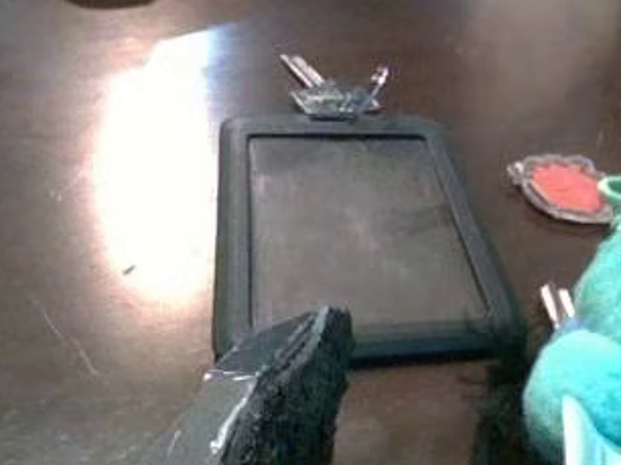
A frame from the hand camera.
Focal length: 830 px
[INFO] distance from camera to pixel (518, 98): 11.1 in
[INFO] farther item, pixel (17, 137) vs pixel (455, 275): Pixel (17, 137)
[INFO] closer: pixel (492, 228) or pixel (153, 409): Pixel (153, 409)
[INFO] depth order pixel (538, 421) vs pixel (27, 289) - farther: Pixel (27, 289)
[INFO] 3D dist pixel (518, 98) to pixel (492, 228): 3.3 in
[INFO] Distance (pixel (17, 137), pixel (153, 409)): 4.7 in
